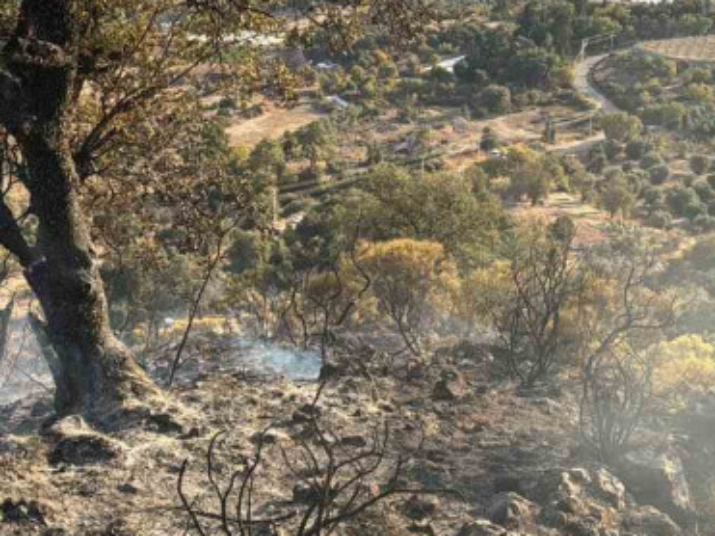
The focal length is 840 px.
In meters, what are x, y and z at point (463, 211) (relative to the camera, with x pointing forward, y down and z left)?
(27.68, -1.84, -3.38)

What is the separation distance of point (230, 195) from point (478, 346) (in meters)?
5.38

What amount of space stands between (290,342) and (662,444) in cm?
650

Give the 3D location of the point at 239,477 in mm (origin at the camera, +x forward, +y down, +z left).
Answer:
(6444, 1613, 917)

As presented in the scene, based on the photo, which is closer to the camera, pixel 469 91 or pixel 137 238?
pixel 137 238

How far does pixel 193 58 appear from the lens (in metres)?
8.11

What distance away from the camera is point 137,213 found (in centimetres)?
947

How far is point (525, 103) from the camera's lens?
73393 millimetres

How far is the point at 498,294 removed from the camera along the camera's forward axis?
858 inches

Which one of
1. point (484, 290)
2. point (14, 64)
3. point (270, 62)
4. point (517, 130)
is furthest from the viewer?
point (517, 130)

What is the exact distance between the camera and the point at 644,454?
9301 millimetres

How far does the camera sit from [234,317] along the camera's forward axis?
25.7m

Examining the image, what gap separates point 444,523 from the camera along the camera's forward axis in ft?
20.0

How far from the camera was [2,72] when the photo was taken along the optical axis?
6105mm

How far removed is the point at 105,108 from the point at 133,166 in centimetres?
92

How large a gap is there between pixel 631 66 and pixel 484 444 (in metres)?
78.8

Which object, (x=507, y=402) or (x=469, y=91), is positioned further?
(x=469, y=91)

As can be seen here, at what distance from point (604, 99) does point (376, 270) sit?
58.3 m

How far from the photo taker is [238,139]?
61628 millimetres

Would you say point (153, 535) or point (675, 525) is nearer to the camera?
point (153, 535)

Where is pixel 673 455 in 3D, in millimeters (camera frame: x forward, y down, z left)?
(9688, 2110, -3522)

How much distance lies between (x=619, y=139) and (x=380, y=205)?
39.3 metres

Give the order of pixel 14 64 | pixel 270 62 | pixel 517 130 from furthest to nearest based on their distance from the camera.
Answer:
pixel 517 130, pixel 270 62, pixel 14 64
